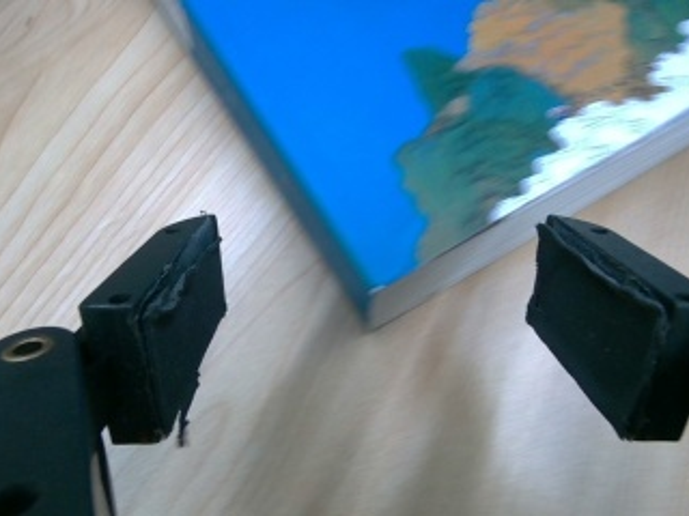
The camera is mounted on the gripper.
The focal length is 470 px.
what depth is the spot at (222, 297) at about 10 cm
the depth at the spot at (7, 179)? about 15 cm
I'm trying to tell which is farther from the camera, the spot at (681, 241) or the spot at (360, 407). the spot at (681, 241)
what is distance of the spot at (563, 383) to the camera about 12 cm
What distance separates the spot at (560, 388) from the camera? about 12 cm
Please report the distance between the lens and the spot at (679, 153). about 16 cm
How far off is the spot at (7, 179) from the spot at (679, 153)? about 22 cm
